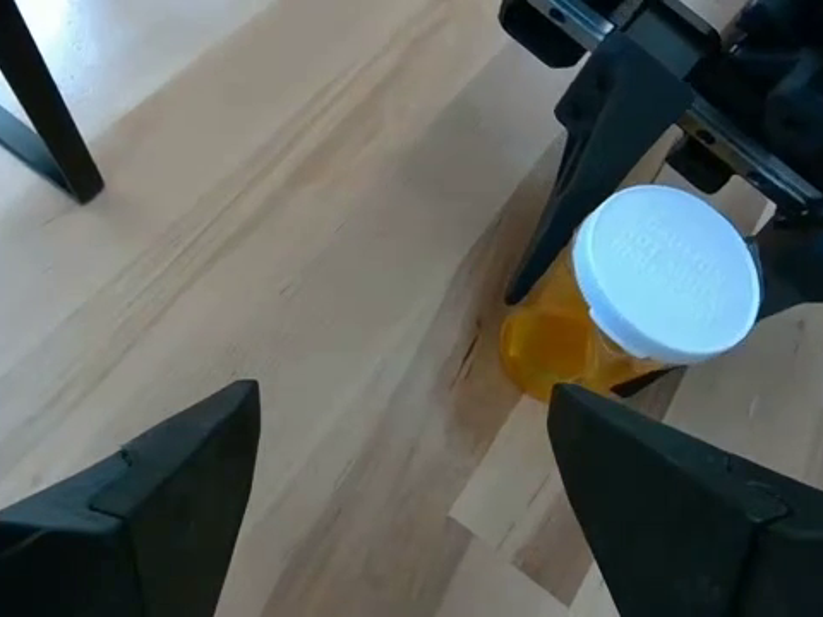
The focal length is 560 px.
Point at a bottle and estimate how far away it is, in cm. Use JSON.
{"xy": [642, 302], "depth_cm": 12.4}
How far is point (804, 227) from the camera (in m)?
0.156
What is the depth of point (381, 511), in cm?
16.9
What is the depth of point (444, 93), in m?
0.234
